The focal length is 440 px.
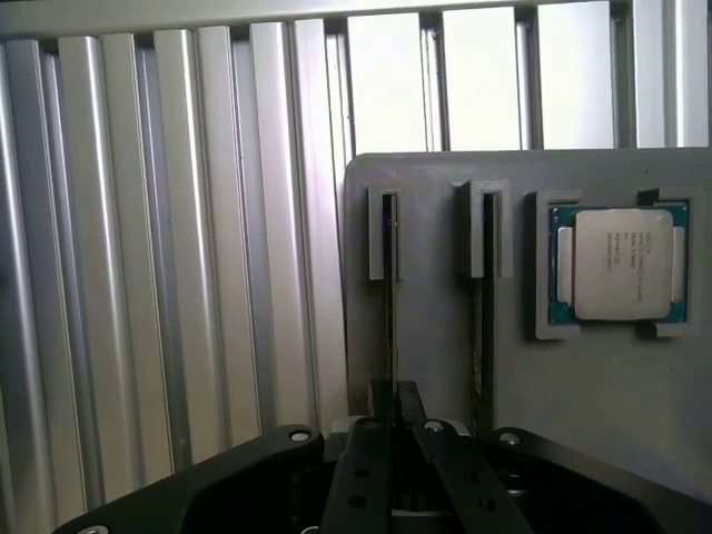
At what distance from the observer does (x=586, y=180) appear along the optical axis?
0.577ft

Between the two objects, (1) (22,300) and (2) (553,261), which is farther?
(1) (22,300)

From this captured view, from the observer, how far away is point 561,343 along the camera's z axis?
17.9 centimetres

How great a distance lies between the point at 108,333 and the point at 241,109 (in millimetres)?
112

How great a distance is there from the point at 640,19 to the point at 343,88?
12.8 cm

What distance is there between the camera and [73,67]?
183mm

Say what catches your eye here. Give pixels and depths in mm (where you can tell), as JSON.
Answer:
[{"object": "CPU", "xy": [615, 265], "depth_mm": 163}, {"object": "ram", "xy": [391, 302]}, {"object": "grey holder", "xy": [435, 333], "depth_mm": 179}]

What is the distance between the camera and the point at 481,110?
183mm

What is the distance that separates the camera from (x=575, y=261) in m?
0.164

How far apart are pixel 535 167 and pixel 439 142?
0.131 ft

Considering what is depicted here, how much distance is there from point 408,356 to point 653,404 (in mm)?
105

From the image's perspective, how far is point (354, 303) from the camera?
18.2cm

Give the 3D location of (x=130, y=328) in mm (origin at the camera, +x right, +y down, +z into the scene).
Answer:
(-97, 25, 188)

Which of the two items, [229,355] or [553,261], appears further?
[229,355]

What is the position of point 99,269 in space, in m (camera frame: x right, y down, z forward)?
(-0.110, -0.001, 0.187)

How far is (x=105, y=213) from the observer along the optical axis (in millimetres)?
186

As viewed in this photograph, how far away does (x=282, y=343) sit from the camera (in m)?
0.188
